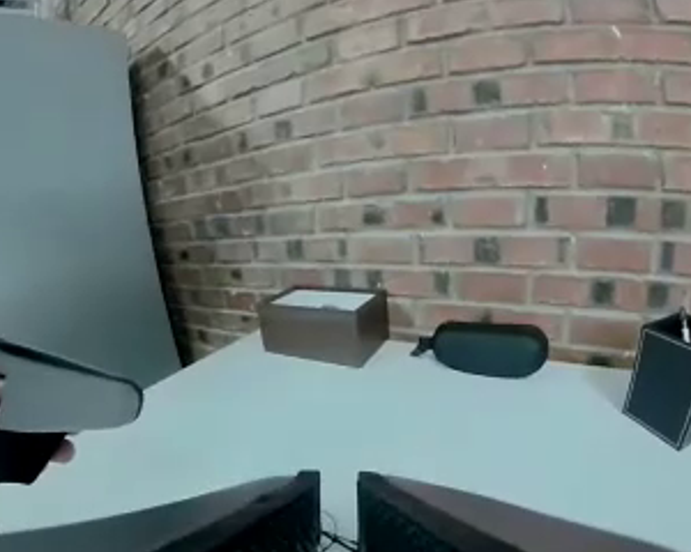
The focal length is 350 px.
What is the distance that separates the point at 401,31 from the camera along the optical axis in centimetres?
49.0

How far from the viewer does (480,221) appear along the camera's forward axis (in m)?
0.515

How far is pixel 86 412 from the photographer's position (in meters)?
0.140

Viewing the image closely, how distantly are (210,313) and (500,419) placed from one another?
2.399 ft

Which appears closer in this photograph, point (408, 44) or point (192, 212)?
point (408, 44)

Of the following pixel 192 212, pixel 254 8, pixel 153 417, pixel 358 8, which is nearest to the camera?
pixel 153 417

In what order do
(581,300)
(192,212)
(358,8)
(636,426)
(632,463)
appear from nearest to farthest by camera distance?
(632,463)
(636,426)
(581,300)
(358,8)
(192,212)

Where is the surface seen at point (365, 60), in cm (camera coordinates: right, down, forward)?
(3.4, -35.5, 52.9)

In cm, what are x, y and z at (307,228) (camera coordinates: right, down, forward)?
(-7.2, -9.1, 66.2)

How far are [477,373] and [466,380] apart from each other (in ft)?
0.069

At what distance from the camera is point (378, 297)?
23.25 inches

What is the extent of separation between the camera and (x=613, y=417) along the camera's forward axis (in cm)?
34.2

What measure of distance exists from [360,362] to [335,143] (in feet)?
1.228

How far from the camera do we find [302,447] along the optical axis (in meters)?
0.366

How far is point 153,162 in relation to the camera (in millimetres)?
830

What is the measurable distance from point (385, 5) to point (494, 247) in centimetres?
42.3

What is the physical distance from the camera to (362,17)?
509 millimetres

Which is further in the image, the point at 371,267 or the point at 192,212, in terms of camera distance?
the point at 192,212

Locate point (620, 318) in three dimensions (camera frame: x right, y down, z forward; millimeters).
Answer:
(412, 57, 444)

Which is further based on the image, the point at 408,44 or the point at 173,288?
the point at 173,288

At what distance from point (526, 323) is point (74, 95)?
0.986 metres

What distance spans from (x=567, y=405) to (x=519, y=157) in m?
0.345

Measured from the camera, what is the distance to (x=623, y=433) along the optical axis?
31.3cm
